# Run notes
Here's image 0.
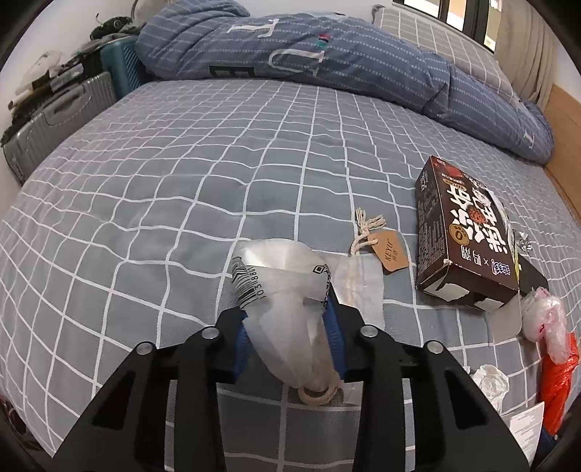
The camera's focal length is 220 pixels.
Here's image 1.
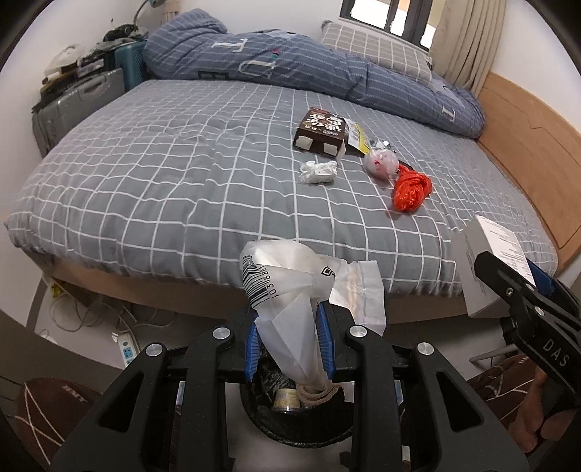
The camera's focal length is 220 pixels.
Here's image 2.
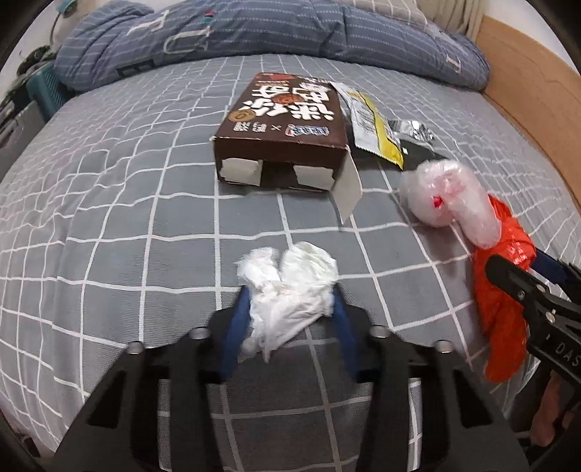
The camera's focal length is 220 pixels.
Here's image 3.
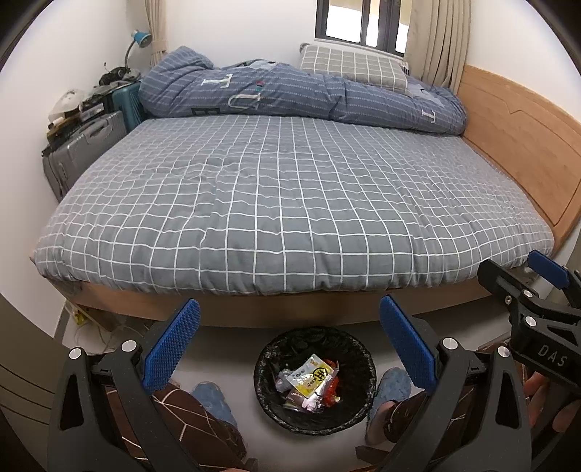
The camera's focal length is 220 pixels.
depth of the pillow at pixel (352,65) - 93 cm.
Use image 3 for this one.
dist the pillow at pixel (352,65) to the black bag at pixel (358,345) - 131 cm.
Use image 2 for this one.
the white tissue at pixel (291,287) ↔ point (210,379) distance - 6 cm.
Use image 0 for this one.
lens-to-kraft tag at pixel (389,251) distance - 16 cm.
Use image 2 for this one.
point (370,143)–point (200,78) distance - 41 cm.
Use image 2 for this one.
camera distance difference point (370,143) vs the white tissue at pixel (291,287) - 6 cm.
